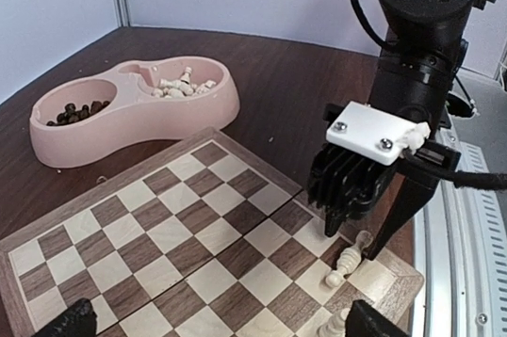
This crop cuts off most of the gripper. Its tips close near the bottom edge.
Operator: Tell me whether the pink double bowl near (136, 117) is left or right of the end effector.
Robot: Left.
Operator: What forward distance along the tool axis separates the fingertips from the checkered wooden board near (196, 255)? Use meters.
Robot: About 0.131 m.
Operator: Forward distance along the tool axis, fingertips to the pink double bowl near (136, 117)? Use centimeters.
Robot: About 31.0 cm.
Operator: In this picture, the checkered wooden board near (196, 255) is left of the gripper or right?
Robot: Left.
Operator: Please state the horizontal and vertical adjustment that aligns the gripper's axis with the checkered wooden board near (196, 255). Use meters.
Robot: Left 0.021 m, then down 0.088 m.
